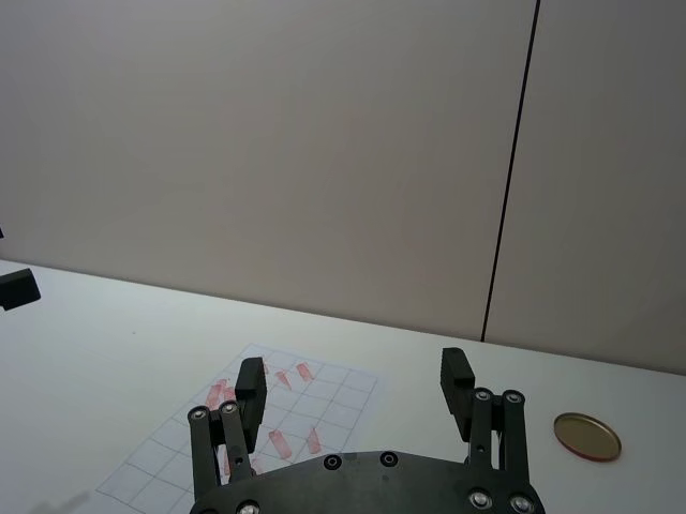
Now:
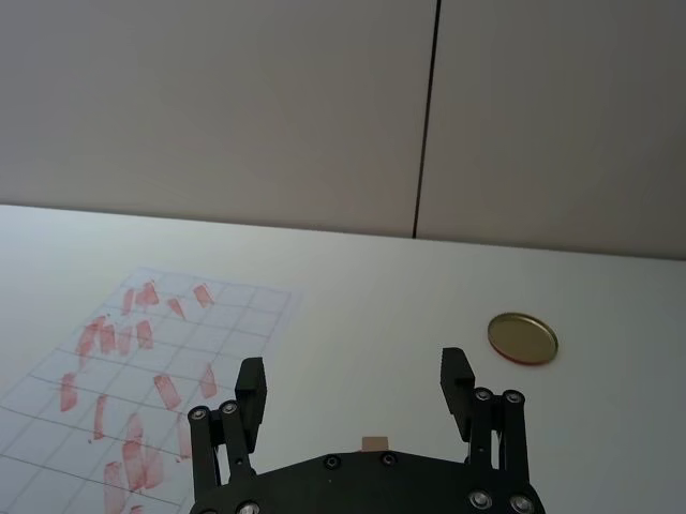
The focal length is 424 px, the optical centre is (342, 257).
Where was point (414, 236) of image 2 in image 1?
[482, 340]
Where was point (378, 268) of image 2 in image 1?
hidden
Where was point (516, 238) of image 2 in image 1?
[575, 349]
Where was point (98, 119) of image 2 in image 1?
[236, 225]
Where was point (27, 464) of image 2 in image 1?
[173, 487]
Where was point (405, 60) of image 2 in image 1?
[483, 199]
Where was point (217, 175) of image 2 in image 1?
[320, 275]
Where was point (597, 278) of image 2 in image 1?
[655, 392]
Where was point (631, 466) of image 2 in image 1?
out of view
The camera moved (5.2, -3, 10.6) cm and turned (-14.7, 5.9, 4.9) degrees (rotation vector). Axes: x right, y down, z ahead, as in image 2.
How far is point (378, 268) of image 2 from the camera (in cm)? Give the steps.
In image 1: hidden, so can't triangulate
Depth by eye ≈ 49.4 cm
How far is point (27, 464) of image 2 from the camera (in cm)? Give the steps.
In image 1: (173, 487)
Lens distortion: small
Without the rotation = (173, 487) rotated by (14.7, -5.9, -4.9) degrees = (155, 382)
Parallax in x = 155 - 27 = 128 px
Pixels from centre = 155 - 342 = -187 px
Depth = (focal length × move right - pixels from centre × move ahead) / parallax = (424 × 5.2 - (-187) × 10.6) / 128 = (2204.8 - (-1982.2)) / 128 = 4187 / 128 = 32.7 cm
